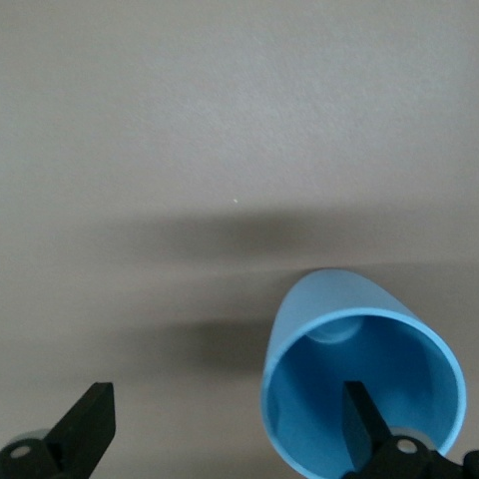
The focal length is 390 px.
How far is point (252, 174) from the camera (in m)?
0.233
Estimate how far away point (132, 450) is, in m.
0.284
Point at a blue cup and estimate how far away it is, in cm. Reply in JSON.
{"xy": [342, 329], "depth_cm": 25.6}
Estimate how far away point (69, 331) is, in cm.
26.4
